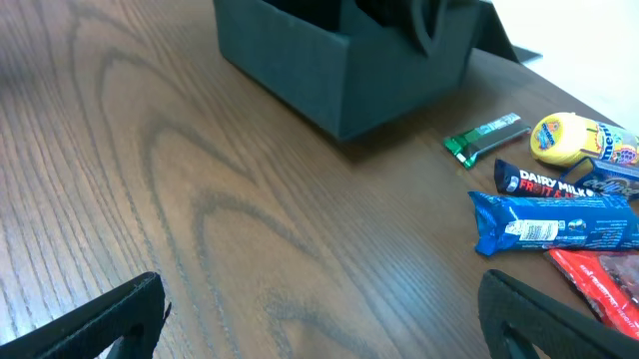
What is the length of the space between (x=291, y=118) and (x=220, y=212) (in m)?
0.128

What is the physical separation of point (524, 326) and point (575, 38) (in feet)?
1.924

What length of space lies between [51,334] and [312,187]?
22.1cm

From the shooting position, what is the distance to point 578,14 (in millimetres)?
471

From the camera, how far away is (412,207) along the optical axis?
28.5 cm

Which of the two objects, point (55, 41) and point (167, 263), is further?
point (55, 41)

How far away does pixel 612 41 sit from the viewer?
1.494 feet

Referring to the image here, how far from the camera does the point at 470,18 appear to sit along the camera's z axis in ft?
0.967

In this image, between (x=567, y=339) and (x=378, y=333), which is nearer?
(x=567, y=339)

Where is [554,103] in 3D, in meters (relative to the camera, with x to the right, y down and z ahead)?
(0.353, -0.111, 0.476)

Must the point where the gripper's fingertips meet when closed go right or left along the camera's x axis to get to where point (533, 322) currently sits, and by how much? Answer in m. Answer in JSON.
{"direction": "right", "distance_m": 0.049}

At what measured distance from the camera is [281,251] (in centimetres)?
23.2

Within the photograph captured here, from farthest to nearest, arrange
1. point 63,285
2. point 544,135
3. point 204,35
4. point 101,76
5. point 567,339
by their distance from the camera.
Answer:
point 204,35
point 544,135
point 101,76
point 63,285
point 567,339

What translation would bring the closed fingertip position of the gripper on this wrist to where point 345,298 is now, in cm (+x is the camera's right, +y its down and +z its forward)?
(2.0, 4.8, 12.6)

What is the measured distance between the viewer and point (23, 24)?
328 mm

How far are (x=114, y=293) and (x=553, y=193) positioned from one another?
0.362 meters

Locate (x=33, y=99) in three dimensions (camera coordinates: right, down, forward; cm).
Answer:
(-23.9, -6.7, 27.1)

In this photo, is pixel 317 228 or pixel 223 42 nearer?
pixel 317 228

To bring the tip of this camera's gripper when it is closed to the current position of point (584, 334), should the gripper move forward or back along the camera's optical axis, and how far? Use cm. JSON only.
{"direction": "back", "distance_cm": 3.6}

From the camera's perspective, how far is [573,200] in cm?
27.4

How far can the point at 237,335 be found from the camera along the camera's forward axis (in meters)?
0.192

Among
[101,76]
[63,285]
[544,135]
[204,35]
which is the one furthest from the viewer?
[204,35]

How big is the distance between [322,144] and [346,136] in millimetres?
50

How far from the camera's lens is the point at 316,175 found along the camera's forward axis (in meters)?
0.285

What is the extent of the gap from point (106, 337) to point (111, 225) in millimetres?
174

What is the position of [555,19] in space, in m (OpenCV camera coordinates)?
(0.367, -0.244, 0.492)

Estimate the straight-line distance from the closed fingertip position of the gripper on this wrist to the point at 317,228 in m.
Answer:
0.156
